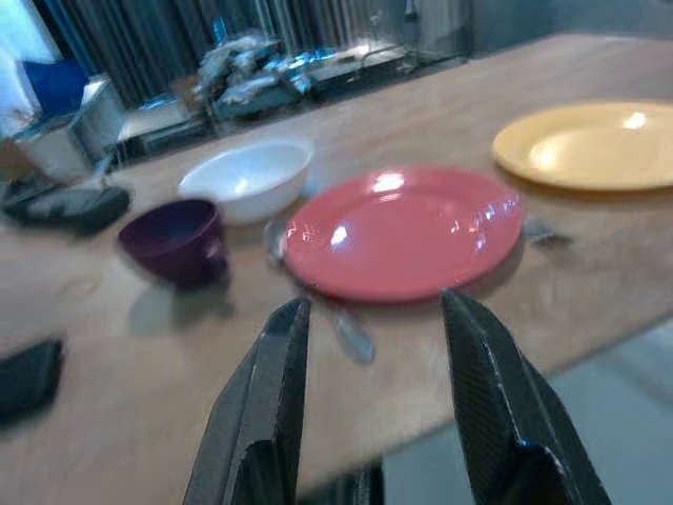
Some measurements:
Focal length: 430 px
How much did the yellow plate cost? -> I can't tell the yellow plate's price from a photo.
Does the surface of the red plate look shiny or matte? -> It looks shiny, with bright light reflections on its smooth surface.
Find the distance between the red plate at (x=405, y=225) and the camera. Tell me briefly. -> Maybe 40.2 centimetres.
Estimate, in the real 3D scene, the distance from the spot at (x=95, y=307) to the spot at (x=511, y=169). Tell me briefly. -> Roughly 43.7 centimetres in a straight line.
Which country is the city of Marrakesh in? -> Morocco
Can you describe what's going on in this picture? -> Two dark gripper fingers reach over a wooden-looking table set with a red plate, a yellow plate, a white bowl and a dark purple cup. Some silverware sticks out from under the red plate, and dark objects sit on the left. The background is blurry, with cluttered equipment in front of what looks like a dark curtain.
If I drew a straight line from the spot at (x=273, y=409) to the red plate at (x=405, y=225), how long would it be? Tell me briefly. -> Approximately 34.4 centimetres.
